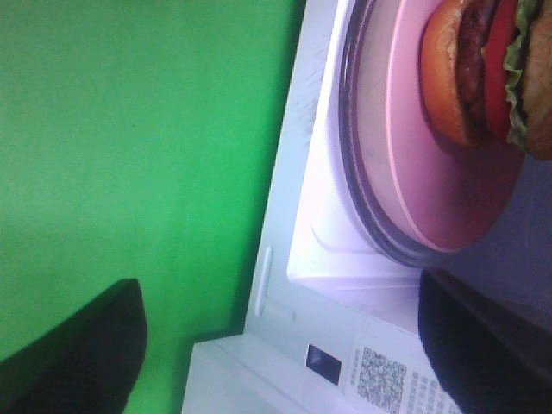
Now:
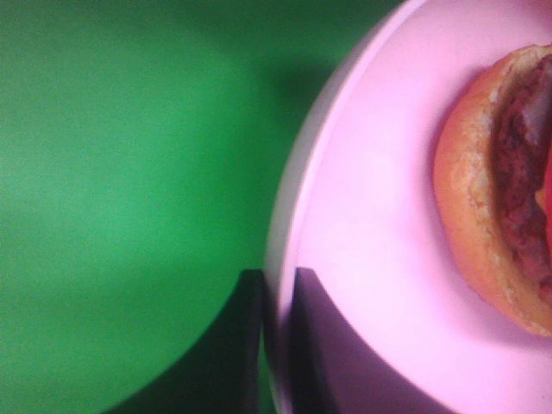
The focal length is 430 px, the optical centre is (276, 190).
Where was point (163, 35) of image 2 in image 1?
out of view
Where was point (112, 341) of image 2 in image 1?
[53, 239]
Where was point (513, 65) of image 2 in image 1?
out of view
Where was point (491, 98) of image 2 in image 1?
out of view
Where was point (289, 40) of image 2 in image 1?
out of view
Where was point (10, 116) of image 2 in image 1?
out of view
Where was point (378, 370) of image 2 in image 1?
on the gripper
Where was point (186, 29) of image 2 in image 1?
out of view
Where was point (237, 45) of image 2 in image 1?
out of view
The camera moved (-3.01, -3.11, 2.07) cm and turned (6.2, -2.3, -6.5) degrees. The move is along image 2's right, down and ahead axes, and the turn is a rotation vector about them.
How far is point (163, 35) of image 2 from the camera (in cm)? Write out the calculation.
Match in image 1: out of view, so can't triangulate
Estimated depth ≈ 18.1 cm
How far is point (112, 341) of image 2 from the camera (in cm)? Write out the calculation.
Match in image 1: (53, 239)
Lens distortion: small
Corrected for the turn = (53, 239) rotated by (-6.2, 2.3, 6.5) degrees = (65, 261)
Shift in y = 261 − 341 = -80 px
Pixels from centre = 261 − 190 = 71 px
Depth = (focal length × move down − pixels from centre × move ahead) / shift = (430 × (-3.11) − 71 × 2.07) / (-80) = (-1337.3 − 146.97) / (-80) = -1484.27 / (-80) = 18.6 cm
